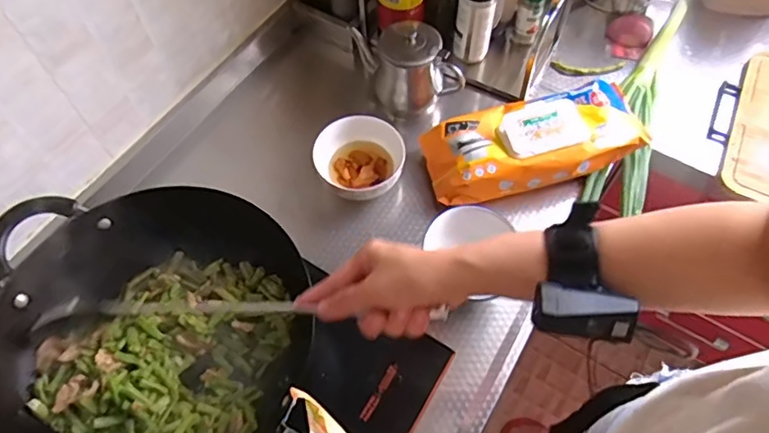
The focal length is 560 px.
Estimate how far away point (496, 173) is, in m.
0.76
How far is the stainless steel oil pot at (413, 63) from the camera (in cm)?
85.2
